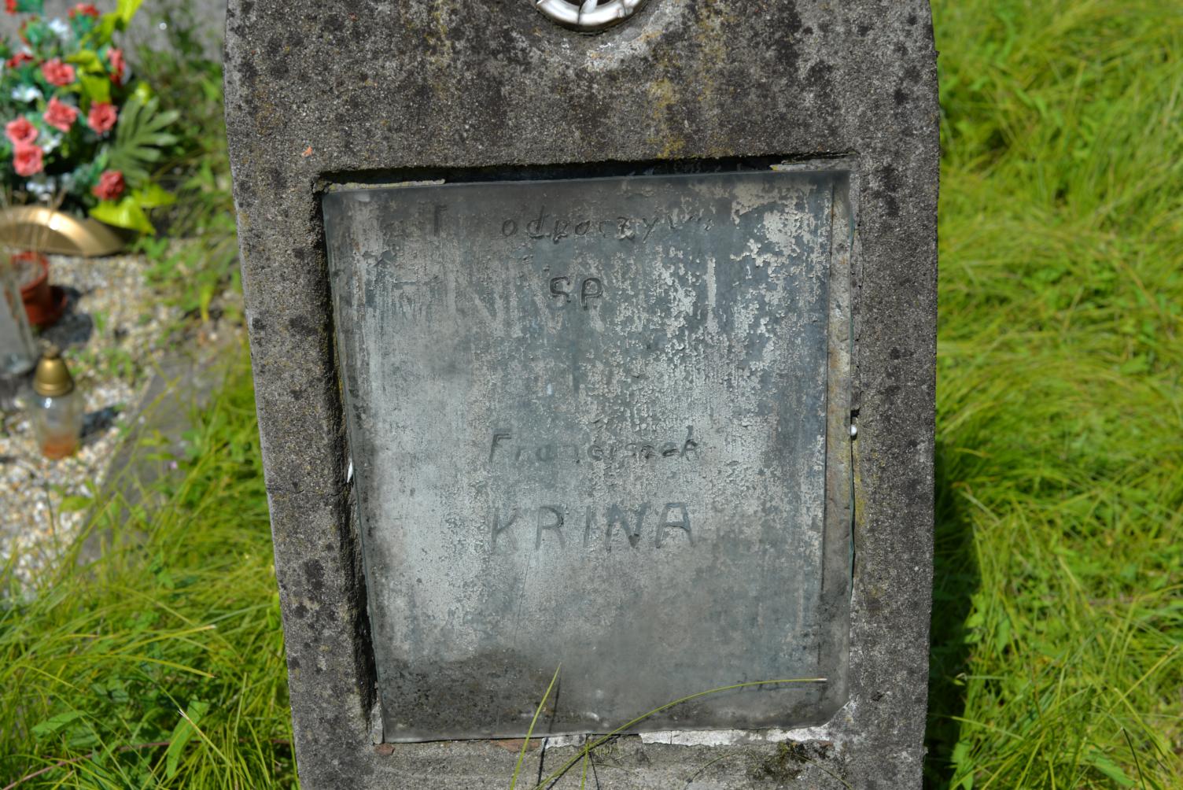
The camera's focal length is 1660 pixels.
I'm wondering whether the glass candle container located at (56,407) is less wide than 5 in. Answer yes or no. Yes
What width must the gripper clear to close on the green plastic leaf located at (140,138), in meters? About 0.08 m
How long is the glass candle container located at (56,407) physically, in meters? About 0.12 m
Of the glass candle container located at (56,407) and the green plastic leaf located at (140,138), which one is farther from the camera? The green plastic leaf
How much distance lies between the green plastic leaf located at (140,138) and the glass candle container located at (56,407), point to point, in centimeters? About 48 cm
